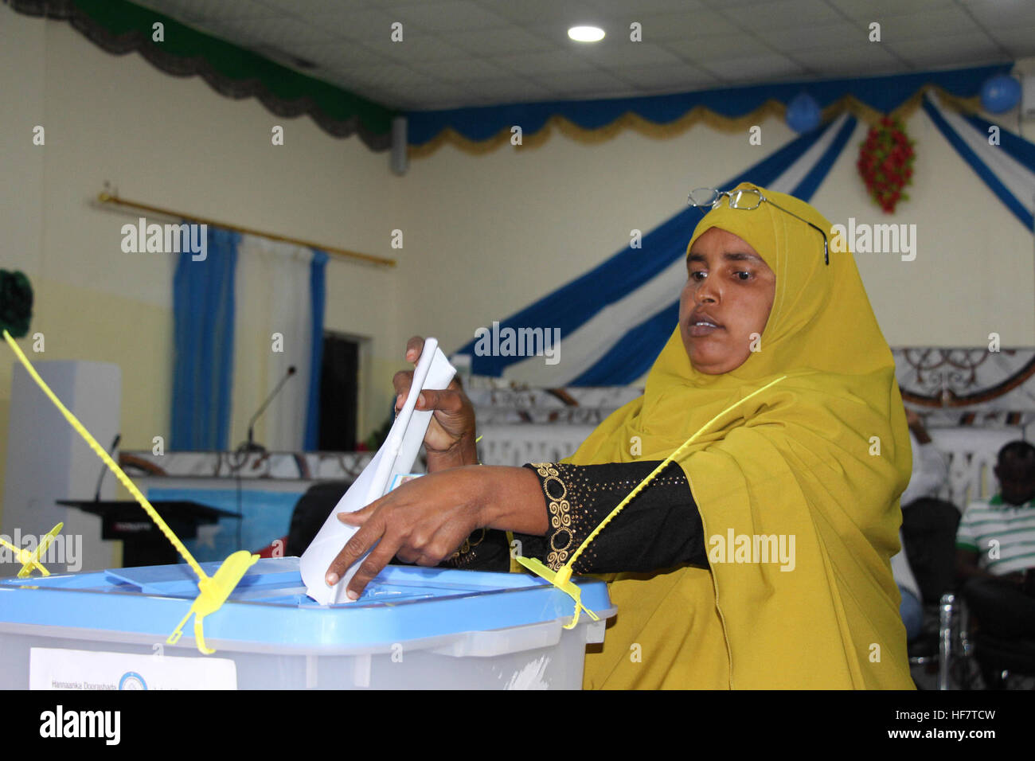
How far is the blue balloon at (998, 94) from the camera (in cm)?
609.4
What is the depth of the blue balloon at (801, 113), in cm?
659.8
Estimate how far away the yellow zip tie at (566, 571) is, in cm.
79.7
